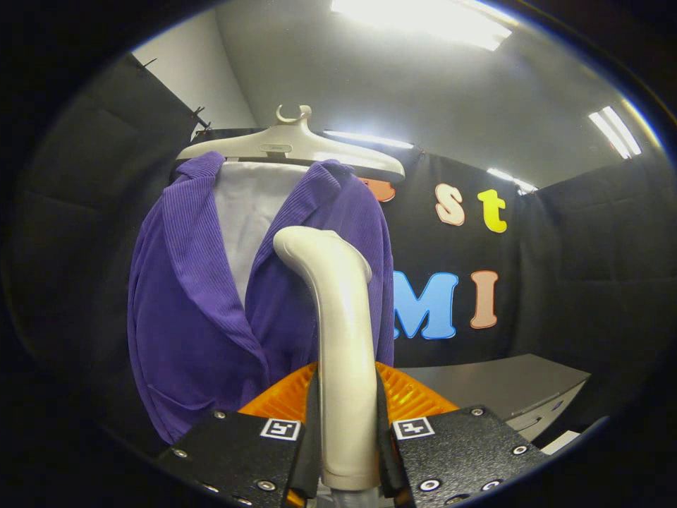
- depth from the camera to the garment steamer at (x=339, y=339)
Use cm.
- 11.0 cm
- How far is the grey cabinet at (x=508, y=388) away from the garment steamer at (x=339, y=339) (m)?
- 0.504 m
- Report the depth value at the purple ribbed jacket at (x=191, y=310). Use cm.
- 19.8 cm
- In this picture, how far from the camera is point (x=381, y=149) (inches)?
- 37.6 in
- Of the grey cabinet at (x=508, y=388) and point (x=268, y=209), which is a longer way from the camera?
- the grey cabinet at (x=508, y=388)
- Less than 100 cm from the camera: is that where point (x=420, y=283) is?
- yes
